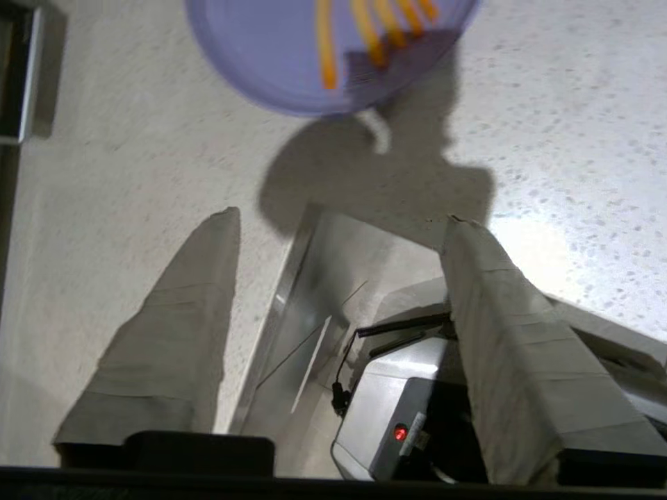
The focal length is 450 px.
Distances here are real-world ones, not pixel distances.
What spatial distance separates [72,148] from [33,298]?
149mm

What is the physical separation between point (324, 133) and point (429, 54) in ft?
0.273

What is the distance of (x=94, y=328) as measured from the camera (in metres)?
0.388

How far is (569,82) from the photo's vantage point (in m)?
0.269

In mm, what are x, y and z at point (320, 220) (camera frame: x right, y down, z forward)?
(-10, -21, 325)

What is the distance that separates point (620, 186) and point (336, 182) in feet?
0.558

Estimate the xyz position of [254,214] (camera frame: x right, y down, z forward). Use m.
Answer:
(-0.060, -0.027, 0.335)

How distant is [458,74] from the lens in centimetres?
28.5

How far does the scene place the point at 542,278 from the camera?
28.5 centimetres

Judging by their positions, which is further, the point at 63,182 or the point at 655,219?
the point at 63,182

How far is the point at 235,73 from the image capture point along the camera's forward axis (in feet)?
1.007

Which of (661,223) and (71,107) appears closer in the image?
(661,223)

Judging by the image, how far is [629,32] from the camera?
25.9 centimetres

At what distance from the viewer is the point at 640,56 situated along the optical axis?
258 mm

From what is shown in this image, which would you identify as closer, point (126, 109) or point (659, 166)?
point (659, 166)

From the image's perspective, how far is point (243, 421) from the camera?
36.3 centimetres

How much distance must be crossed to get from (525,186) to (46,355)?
43.5 centimetres

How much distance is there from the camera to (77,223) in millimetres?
380

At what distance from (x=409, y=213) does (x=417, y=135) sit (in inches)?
2.00

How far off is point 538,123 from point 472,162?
0.139ft

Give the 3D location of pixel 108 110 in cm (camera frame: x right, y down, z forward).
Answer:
(-18.8, -11.6, 35.9)
